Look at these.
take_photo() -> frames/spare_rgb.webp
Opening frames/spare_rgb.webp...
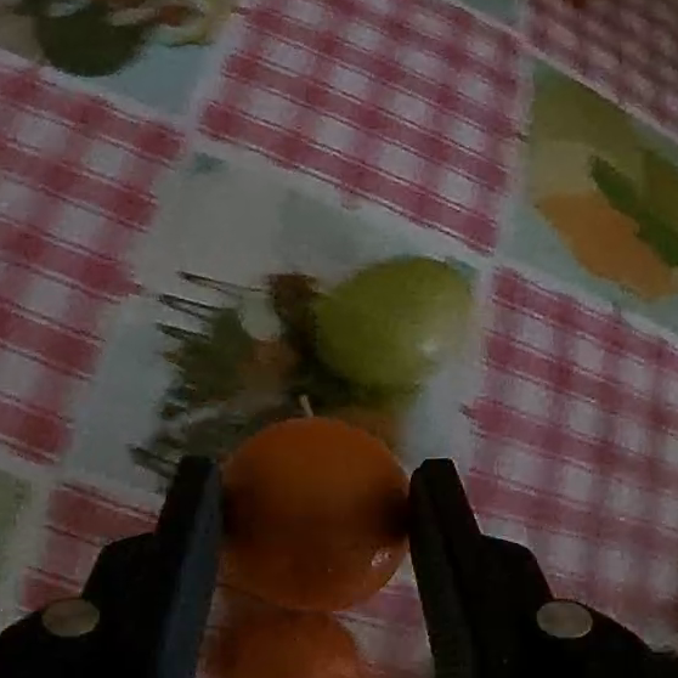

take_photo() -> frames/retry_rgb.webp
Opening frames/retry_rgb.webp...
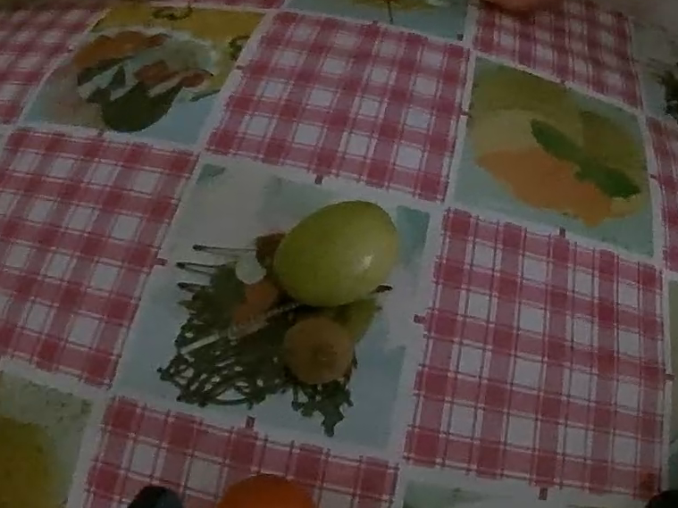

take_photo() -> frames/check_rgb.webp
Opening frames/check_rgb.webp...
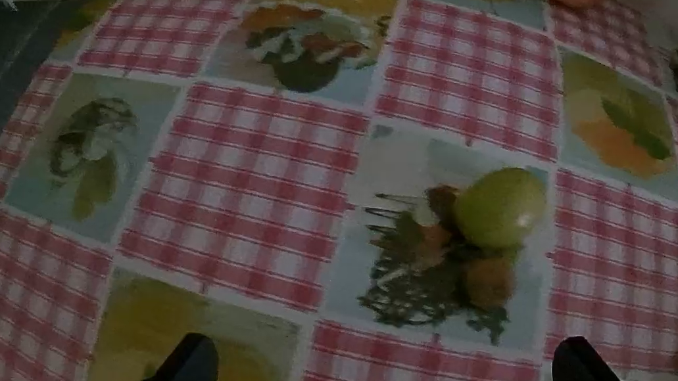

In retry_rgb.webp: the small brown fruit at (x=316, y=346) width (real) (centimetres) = 2.7
